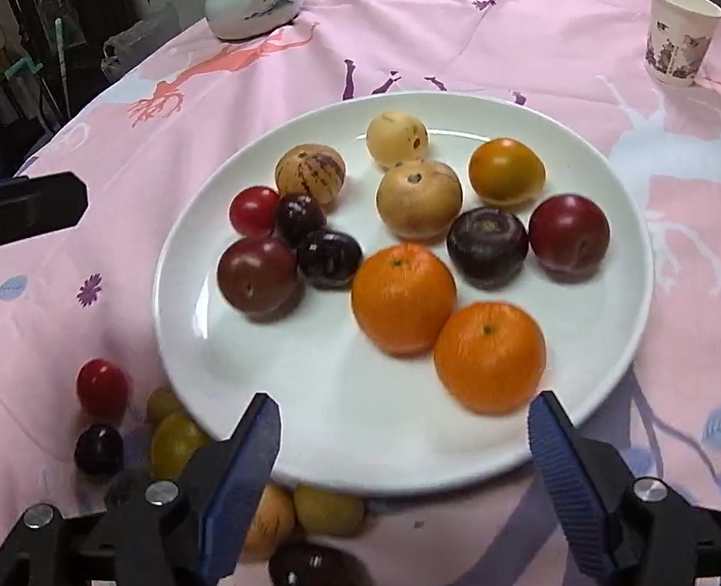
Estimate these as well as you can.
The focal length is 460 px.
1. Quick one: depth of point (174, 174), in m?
Roughly 0.350 m.
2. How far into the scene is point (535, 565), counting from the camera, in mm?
Point (535, 565) sits about 146 mm away.
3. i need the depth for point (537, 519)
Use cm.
Its depth is about 15.8 cm.
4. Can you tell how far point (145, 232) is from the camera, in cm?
The depth is 31.4 cm.
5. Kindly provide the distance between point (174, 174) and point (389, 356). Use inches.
I get 10.0 in.
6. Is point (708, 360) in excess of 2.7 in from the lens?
Yep
